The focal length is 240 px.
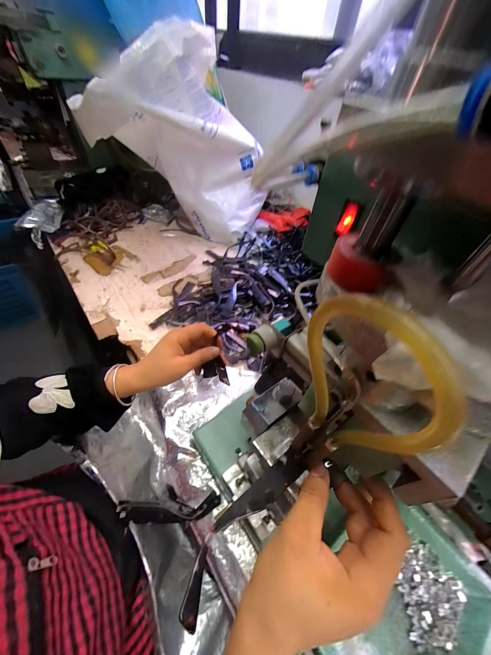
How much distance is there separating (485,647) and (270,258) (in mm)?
790

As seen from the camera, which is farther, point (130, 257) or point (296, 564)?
point (130, 257)

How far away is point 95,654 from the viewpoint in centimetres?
21.6

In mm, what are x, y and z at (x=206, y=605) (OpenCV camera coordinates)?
(-60, 422, 367)

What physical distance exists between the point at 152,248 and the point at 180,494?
2.309ft

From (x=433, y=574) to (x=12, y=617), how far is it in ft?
1.36

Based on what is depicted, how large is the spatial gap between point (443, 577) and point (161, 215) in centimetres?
109.0

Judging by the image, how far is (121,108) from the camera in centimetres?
52.2

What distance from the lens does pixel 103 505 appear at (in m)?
0.35

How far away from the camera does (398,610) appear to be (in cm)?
27.0

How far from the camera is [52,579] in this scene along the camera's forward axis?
215mm

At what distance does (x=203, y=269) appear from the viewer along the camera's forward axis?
2.446 feet

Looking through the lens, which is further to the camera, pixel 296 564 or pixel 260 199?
pixel 260 199

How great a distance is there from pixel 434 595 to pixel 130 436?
51.7 cm

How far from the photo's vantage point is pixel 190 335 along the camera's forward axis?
1.155 feet

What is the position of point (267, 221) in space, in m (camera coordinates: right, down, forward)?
(0.083, -0.396, 0.907)

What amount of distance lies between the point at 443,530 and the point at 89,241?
38.76 inches

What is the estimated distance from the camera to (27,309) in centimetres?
145.2

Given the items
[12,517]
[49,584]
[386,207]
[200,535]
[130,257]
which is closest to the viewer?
[386,207]

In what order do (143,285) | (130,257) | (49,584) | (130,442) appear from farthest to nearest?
1. (130,257)
2. (143,285)
3. (130,442)
4. (49,584)

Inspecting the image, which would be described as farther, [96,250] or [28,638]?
[96,250]

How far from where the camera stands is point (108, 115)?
532mm

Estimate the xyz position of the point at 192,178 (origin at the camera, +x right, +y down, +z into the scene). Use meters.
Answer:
(-0.159, -0.444, 0.722)
